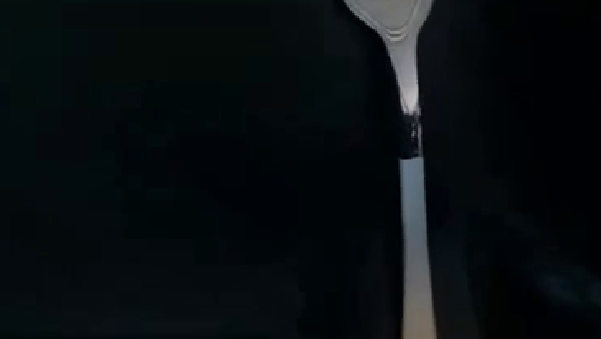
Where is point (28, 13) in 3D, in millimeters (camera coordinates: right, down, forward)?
(-42, -25, 90)

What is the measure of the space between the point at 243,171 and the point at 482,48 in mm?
52

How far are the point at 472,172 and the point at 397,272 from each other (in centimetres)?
2.6

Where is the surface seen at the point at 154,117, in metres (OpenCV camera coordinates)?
(-0.025, -0.009, 0.097)

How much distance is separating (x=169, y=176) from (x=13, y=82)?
0.093 ft

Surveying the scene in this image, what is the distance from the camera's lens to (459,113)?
0.103m

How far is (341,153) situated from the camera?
0.104 meters

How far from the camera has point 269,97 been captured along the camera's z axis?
99 mm

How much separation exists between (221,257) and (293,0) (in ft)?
0.165

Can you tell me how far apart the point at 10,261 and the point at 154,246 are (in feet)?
0.077

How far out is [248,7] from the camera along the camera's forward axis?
3.73 inches

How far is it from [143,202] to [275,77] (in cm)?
3.3

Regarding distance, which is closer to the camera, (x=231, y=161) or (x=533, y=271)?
(x=533, y=271)

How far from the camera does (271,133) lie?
10.1 cm

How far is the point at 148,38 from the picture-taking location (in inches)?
3.69

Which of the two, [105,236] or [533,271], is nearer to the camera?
[533,271]

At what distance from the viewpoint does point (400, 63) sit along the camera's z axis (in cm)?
9.9

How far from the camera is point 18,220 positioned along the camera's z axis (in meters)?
0.099

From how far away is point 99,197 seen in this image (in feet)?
0.328

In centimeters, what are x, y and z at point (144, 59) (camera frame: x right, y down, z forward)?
(-2.6, -1.9, 9.4)
